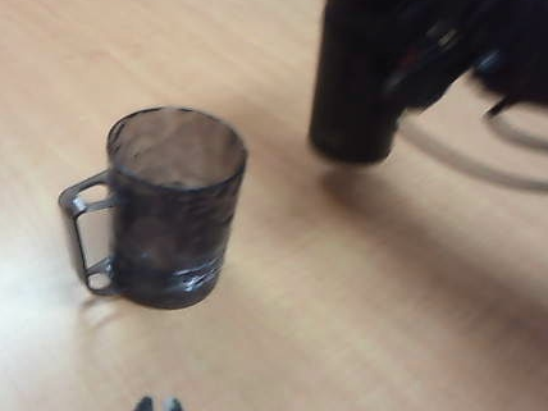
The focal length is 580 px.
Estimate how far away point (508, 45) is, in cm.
30.8
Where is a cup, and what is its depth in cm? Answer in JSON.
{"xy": [170, 206], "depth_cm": 29.2}
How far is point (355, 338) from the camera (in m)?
0.350
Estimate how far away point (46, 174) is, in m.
0.430
